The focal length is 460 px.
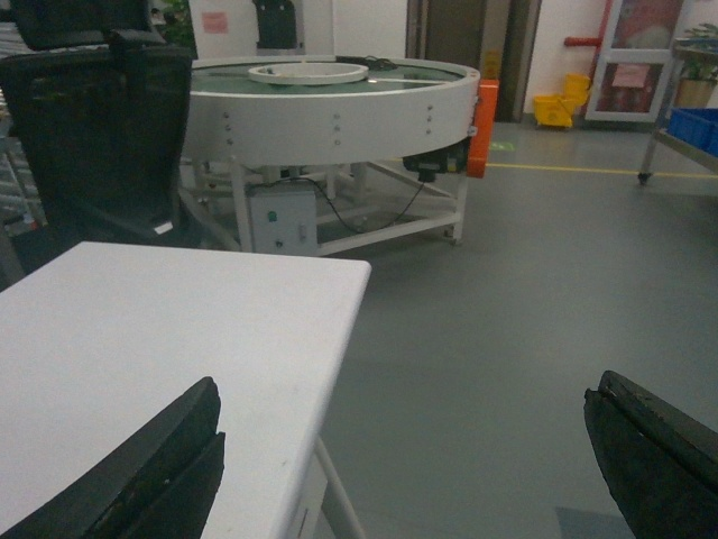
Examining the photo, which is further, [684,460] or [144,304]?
[144,304]

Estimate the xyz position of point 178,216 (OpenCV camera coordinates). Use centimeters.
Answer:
(-57.9, -19.6, 137.3)

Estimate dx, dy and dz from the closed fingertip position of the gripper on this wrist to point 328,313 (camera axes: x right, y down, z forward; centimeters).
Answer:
(-6.1, 2.0, 47.5)

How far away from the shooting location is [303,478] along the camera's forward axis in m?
0.383

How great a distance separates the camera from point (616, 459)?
0.093 m

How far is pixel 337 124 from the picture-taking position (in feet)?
5.223

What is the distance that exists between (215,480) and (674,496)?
0.092 meters

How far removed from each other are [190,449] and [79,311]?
0.606m

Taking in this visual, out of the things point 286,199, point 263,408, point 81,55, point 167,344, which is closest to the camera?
point 263,408

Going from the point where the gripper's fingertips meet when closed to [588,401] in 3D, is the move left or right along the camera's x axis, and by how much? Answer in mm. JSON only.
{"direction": "right", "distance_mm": 45}

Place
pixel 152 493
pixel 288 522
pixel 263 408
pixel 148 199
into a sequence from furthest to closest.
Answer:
1. pixel 148 199
2. pixel 263 408
3. pixel 288 522
4. pixel 152 493

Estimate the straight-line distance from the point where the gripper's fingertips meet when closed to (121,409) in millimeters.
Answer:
430

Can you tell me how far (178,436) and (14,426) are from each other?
460mm

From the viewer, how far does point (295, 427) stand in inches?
16.29

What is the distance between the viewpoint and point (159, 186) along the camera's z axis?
1.304 m

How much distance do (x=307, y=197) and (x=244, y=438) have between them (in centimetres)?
145.3

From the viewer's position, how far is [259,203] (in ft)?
5.726

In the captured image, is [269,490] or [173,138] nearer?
[269,490]

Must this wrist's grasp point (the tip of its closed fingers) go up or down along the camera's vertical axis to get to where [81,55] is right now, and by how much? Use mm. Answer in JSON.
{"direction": "up", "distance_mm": 514}

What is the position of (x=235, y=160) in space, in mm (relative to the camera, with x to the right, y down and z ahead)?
(-487, -437, 1637)

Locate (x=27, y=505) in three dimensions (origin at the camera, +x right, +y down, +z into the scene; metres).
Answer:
(-0.263, 0.174, 0.348)

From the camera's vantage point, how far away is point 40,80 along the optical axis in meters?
0.943

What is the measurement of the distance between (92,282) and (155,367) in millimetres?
250

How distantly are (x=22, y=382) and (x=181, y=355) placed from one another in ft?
0.511

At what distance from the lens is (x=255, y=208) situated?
5.750 feet

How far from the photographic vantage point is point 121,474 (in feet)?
0.230

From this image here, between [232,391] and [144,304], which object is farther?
[144,304]
